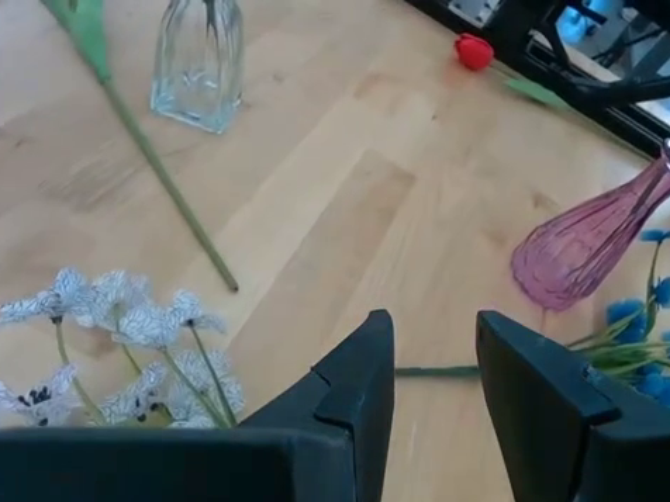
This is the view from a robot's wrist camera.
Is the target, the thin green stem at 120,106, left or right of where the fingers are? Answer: Left.
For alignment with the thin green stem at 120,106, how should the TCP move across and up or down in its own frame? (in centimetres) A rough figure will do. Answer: Left 20 centimetres / up 5 centimetres.
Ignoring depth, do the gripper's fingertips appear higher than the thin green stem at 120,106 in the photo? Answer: No.
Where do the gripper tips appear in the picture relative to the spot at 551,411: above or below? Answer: Above.
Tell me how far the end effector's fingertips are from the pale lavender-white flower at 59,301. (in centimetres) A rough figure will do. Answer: 15 centimetres.
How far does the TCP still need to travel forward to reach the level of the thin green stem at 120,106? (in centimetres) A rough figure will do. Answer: 24 centimetres.
